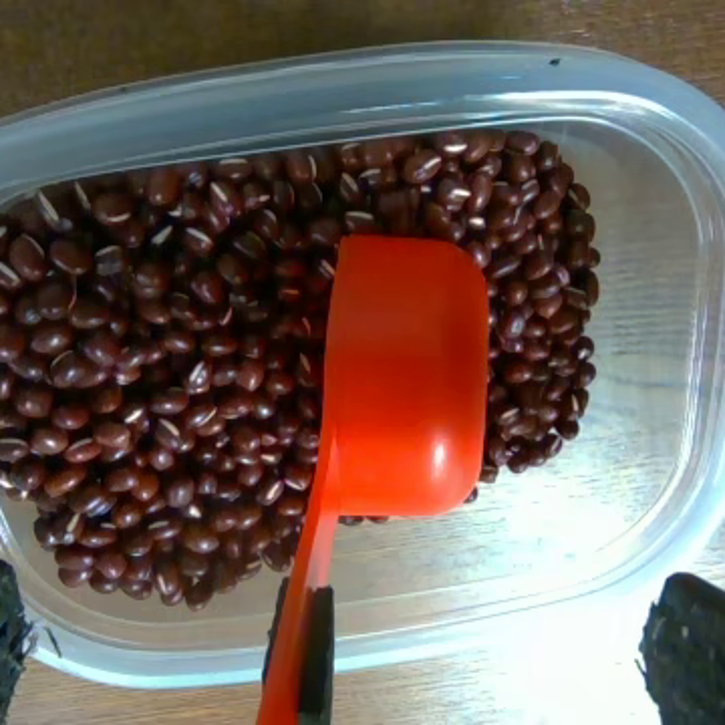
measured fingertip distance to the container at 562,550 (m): 0.159
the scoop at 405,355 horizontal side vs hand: right
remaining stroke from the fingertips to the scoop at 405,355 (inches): 1.4
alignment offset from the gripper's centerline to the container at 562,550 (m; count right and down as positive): 0.076, 0.086
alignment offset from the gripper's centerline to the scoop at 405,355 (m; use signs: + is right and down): 0.011, -0.023
